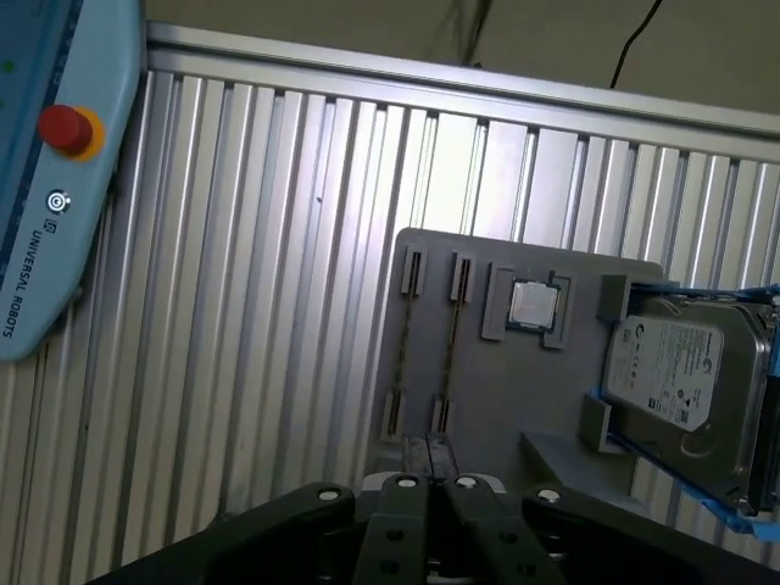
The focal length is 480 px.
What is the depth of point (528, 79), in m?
0.366
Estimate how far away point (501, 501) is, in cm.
10.6
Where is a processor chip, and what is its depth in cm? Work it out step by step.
Location: (534, 299)
Endpoints: (529, 330), (536, 281)
Size in pixels = √((536 - 529)² + (330 - 281)²) = 49 px
Actual size ≈ 3.6 cm
Distance = focal length × actual size / size in pixels = 480 × 3.6 / 49 = 35.3 cm
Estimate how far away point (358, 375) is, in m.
0.377
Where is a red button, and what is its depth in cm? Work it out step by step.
Location: (63, 128)
Endpoints: (52, 147), (77, 111)
Size in pixels = √((77 - 52)² + (147 - 111)²) = 44 px
Actual size ≈ 2.9 cm
Distance = focal length × actual size / size in pixels = 480 × 2.9 / 44 = 31.6 cm
